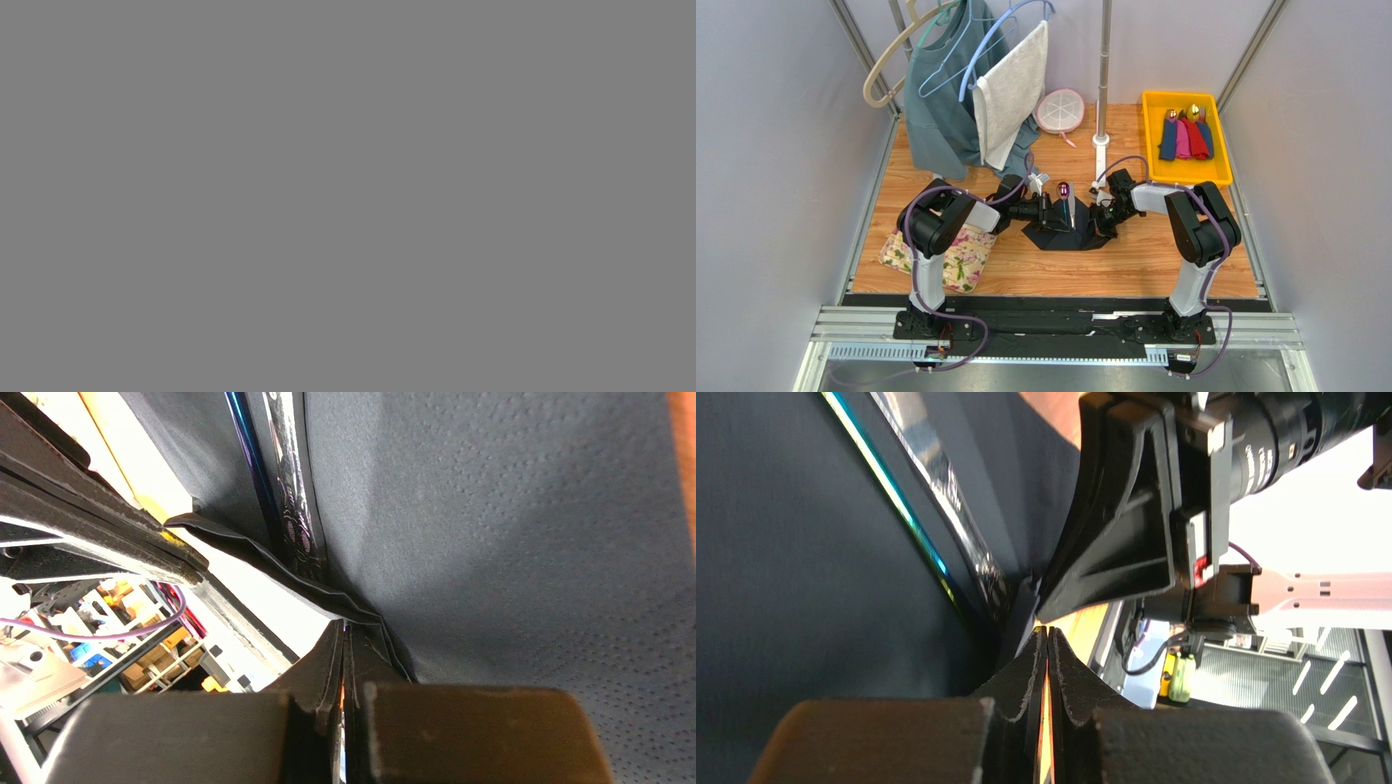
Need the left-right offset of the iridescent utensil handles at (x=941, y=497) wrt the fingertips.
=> 3.9 cm left
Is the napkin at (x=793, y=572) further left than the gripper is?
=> yes
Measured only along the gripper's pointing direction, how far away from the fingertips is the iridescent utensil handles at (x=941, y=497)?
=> 2.9 cm
